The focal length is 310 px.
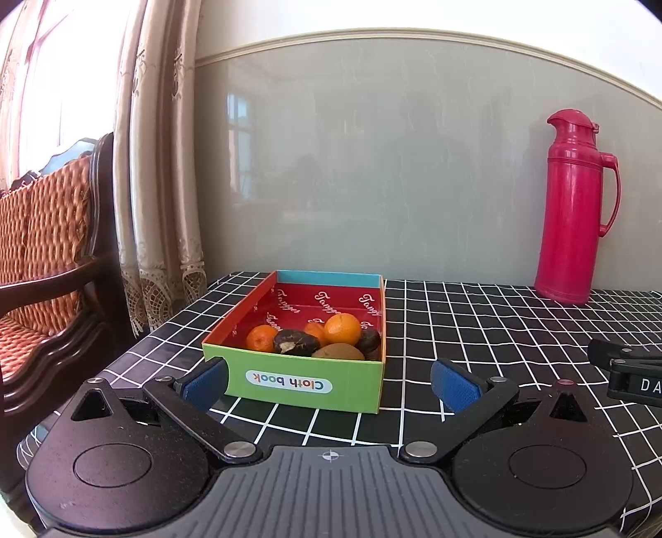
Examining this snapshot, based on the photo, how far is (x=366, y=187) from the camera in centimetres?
61.5

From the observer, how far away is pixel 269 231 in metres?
0.685

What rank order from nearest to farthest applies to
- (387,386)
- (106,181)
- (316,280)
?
(387,386) < (316,280) < (106,181)

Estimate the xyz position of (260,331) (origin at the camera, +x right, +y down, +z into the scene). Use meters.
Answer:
(-0.077, 0.050, 0.327)

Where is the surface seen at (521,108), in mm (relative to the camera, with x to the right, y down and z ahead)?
(405, -377, 487)

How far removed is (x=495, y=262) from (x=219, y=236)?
64.0cm

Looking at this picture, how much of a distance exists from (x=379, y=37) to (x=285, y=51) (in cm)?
21.2

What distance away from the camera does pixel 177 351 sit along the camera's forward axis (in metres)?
0.354

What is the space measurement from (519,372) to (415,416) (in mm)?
154

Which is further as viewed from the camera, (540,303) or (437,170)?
(437,170)

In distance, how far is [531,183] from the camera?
53.6cm

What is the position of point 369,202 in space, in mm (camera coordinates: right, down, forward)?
(80, -172, 624)

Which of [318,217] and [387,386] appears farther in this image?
[318,217]

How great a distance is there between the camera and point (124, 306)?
2.145ft

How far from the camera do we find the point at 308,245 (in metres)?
0.678

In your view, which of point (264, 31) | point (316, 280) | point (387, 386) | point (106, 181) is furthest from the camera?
point (106, 181)

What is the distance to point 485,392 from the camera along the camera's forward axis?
0.296ft

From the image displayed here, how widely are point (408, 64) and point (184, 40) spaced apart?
0.508m

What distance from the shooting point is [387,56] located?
515 mm

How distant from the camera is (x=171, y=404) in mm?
75

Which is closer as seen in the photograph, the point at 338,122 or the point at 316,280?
the point at 316,280

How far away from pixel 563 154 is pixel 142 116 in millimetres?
844

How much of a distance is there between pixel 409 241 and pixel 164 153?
575 millimetres
